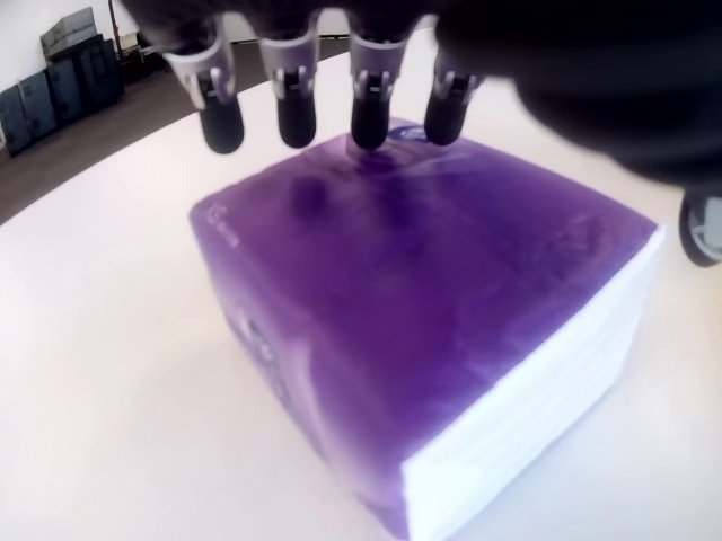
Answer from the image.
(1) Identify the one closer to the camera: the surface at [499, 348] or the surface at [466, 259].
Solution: surface at [499, 348]
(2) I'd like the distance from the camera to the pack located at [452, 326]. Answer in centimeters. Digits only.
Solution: 9.4
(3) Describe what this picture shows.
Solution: Dark robotic fingertips hover over a purple-wrapped package with white contents showing at one side, resting on a white table, with dark boxy objects in the background.
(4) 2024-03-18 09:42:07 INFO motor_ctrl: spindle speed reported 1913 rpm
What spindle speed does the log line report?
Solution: 1913 rpm
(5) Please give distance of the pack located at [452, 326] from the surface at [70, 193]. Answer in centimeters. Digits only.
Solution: 42.0
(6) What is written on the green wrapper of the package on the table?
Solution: The wrapper is purple, not green.
